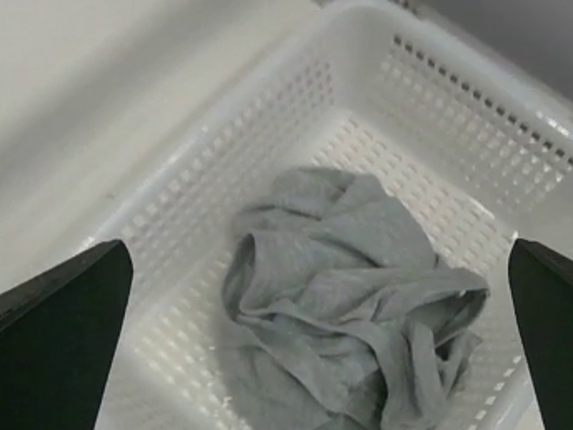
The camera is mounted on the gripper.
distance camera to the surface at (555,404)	4.8 inches
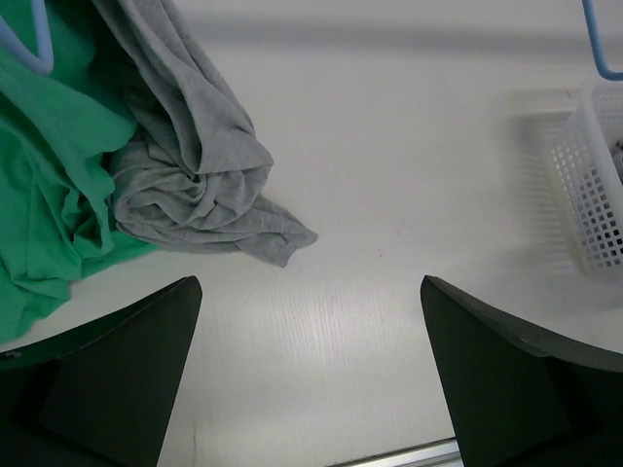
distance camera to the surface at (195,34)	18.1 inches
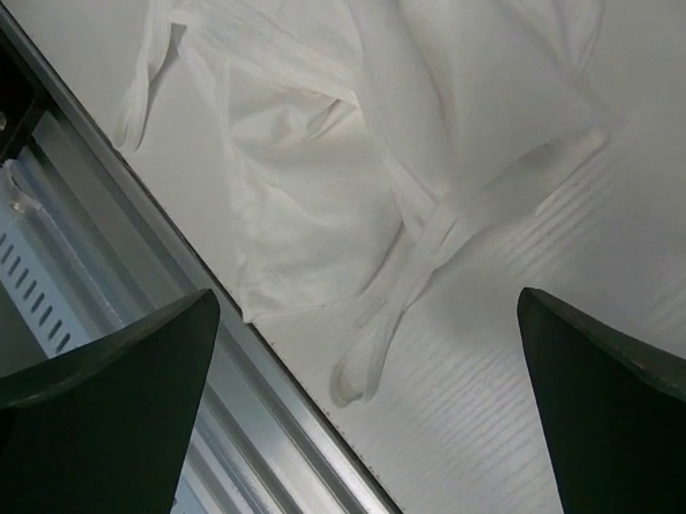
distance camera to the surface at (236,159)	11.0 inches
